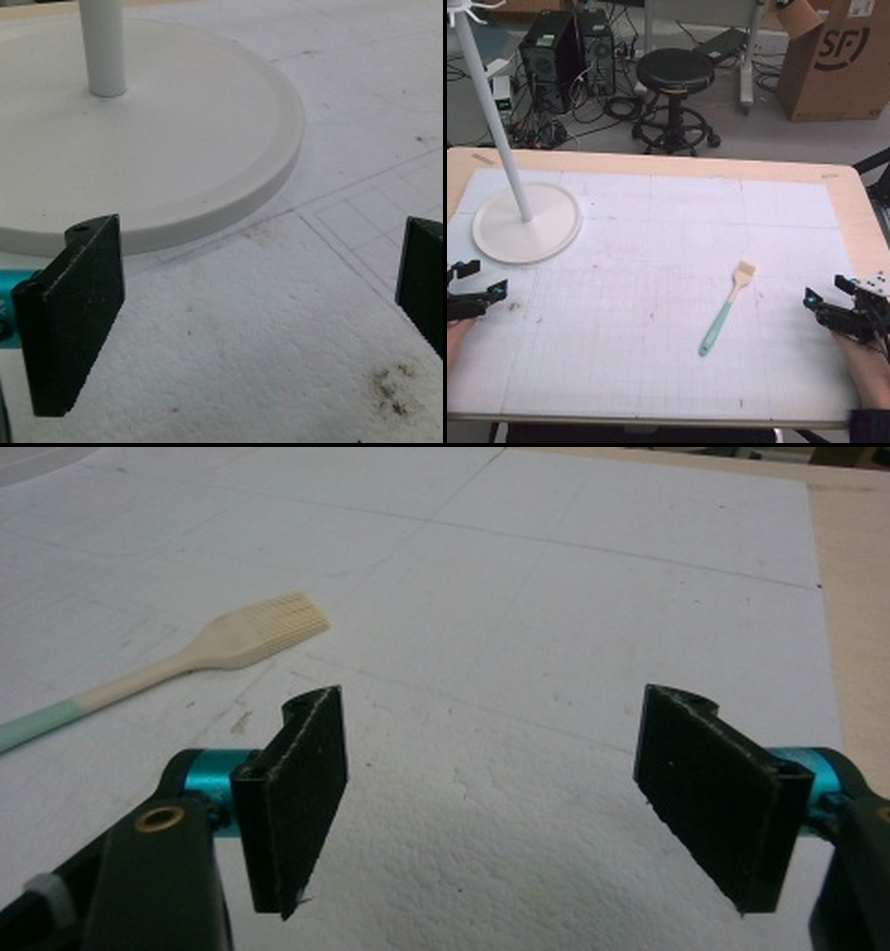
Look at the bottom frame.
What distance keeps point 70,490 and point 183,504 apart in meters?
0.106

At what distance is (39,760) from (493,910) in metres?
0.163

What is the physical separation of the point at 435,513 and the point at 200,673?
16.6cm

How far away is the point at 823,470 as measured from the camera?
0.291m

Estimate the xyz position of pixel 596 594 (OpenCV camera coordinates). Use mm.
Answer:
(70, -47, 208)

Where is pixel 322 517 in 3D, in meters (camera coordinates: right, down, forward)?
(-0.075, -0.111, 0.280)

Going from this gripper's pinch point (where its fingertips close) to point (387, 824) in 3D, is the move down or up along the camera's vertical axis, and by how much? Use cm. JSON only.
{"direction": "down", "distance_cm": 3.1}

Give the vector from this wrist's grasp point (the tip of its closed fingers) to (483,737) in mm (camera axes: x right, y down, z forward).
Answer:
(5, 7, 43)

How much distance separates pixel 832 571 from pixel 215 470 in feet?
1.308

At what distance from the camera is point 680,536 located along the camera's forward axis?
0.795ft

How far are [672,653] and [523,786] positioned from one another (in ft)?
0.286

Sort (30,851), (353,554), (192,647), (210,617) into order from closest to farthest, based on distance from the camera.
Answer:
(30,851), (192,647), (210,617), (353,554)

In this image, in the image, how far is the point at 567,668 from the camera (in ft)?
0.577

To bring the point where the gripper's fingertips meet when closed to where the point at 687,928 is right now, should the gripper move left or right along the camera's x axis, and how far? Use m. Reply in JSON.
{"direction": "right", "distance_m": 0.050}

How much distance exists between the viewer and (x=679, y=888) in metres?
0.117

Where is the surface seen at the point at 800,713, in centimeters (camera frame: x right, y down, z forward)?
(12.1, 0.5, 15.4)

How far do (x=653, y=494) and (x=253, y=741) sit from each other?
269mm

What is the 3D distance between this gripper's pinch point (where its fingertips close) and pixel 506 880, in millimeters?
43

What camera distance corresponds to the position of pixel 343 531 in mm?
266

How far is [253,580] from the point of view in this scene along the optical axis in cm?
23.4

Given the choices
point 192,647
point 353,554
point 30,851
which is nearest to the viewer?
point 30,851

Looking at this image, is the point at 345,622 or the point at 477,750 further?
the point at 345,622

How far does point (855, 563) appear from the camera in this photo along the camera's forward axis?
21.3 centimetres

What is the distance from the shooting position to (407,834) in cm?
13.2

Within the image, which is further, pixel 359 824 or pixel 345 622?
pixel 345 622

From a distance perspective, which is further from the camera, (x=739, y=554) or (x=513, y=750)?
(x=739, y=554)

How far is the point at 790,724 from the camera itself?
150mm
